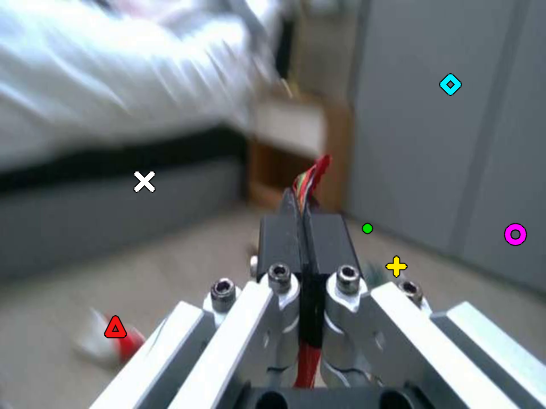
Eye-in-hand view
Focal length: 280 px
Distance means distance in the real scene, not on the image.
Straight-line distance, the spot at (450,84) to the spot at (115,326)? Roughly 1346 mm.
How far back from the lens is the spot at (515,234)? Roughly 1110 mm.
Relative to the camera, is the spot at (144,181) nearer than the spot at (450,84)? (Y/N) Y.
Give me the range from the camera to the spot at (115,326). Roughly 569 mm.
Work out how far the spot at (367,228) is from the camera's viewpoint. Roughly 1472 mm.
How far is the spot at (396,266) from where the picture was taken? Roughly 1154 mm.
